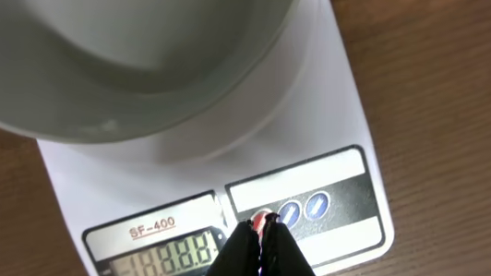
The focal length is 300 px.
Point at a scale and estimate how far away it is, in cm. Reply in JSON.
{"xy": [159, 191], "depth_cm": 14.1}
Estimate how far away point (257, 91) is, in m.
0.129
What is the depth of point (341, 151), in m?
0.141
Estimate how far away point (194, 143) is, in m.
0.133
